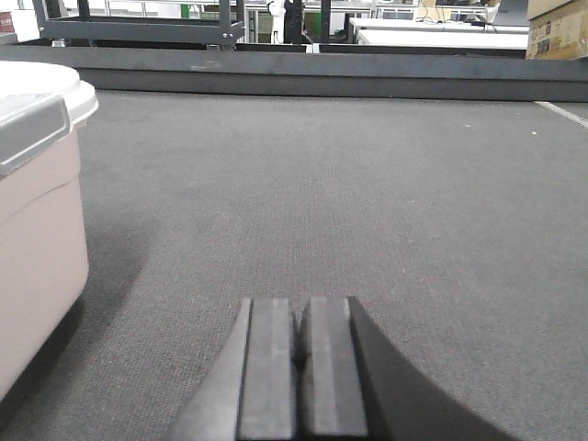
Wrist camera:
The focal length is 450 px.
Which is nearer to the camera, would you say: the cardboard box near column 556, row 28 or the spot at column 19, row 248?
Looks like the spot at column 19, row 248.

